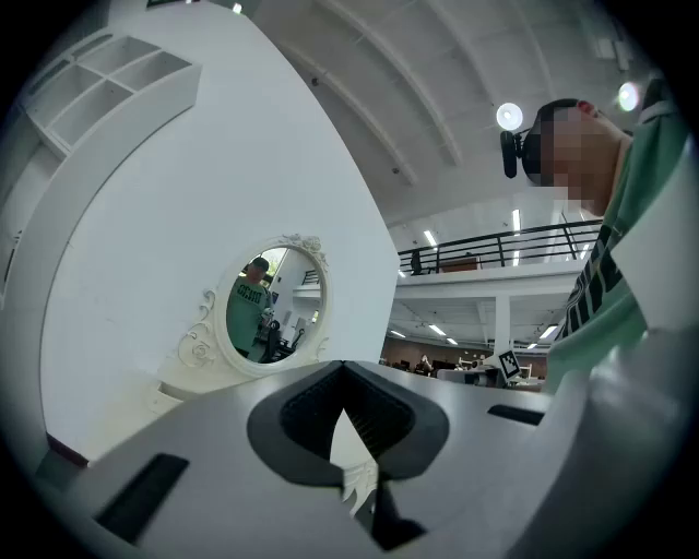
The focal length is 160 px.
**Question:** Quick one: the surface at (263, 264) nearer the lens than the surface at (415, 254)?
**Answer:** yes

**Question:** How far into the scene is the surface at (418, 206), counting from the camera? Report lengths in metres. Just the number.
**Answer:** 4.92

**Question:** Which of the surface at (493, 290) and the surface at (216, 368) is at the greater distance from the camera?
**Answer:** surface at (493, 290)

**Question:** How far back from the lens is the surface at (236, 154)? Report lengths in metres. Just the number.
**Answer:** 0.56

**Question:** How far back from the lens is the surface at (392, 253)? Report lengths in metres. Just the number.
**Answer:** 1.43

